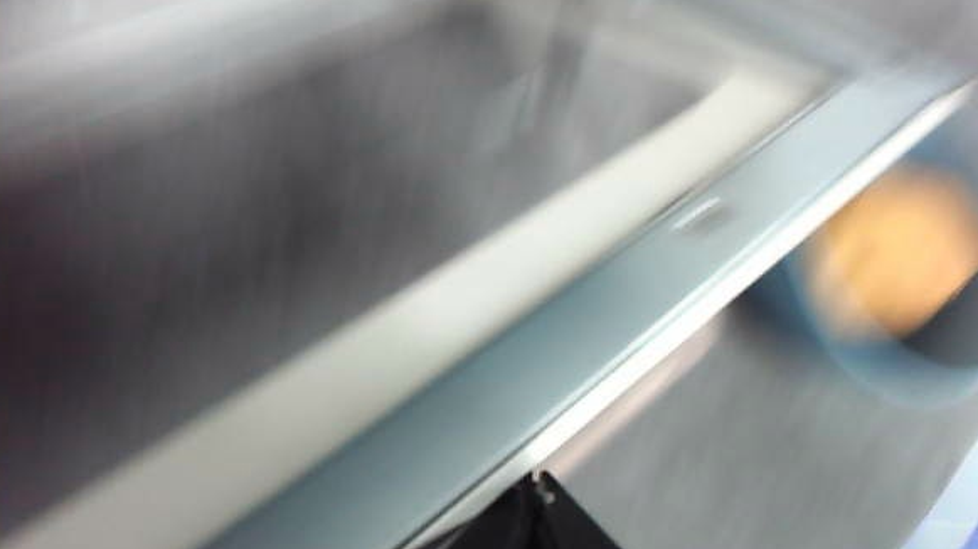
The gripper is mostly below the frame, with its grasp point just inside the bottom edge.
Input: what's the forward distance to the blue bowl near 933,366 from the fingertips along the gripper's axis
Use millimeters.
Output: 176 mm
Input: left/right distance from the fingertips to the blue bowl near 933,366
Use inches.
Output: 6.2 in to the right
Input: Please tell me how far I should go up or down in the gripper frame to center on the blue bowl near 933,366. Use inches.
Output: 1.7 in down
